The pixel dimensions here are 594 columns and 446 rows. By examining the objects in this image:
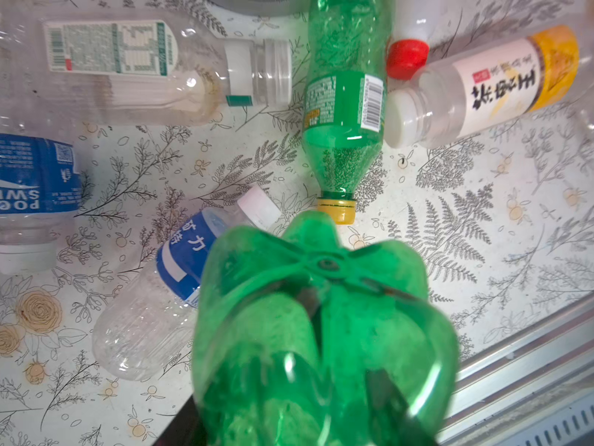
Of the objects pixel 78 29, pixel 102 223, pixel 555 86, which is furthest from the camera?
pixel 102 223

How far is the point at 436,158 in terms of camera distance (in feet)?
0.767

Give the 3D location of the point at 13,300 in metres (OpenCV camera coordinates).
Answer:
(-0.256, 0.065, 0.222)

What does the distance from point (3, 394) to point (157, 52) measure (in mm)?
319

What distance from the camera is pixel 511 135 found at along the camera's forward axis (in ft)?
0.775

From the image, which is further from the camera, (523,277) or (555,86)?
(523,277)

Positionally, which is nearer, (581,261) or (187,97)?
(187,97)

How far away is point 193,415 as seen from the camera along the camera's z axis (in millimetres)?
66

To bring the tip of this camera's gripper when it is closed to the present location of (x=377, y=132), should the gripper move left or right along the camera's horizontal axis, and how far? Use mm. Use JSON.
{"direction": "right", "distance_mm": 56}

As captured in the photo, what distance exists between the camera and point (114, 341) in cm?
16.9

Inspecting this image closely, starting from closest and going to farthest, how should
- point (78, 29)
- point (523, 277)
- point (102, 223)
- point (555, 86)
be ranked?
point (78, 29) < point (555, 86) < point (102, 223) < point (523, 277)

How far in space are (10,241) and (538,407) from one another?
0.491m

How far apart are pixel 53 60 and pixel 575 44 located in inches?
13.32

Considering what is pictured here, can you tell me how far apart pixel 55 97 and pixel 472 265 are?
0.354 meters

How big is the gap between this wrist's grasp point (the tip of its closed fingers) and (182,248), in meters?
0.112

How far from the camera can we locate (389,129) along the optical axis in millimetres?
190

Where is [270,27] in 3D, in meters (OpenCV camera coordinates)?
(-0.023, -0.155, 0.219)

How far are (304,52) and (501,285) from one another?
0.279m

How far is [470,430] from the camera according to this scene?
0.832 ft

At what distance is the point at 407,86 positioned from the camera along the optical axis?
188mm

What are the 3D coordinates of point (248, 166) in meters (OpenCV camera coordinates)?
(-0.043, -0.047, 0.225)

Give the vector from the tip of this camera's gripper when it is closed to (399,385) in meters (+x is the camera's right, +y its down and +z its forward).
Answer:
(0.026, -0.018, -0.032)

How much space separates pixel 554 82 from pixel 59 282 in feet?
1.385

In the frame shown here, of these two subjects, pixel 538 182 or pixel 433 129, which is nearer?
pixel 433 129

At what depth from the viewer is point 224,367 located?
6.0 cm

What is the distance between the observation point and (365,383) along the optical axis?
0.196 ft

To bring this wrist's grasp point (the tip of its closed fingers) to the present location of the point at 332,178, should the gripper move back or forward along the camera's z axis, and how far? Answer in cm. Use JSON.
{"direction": "forward", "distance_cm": 9.8}
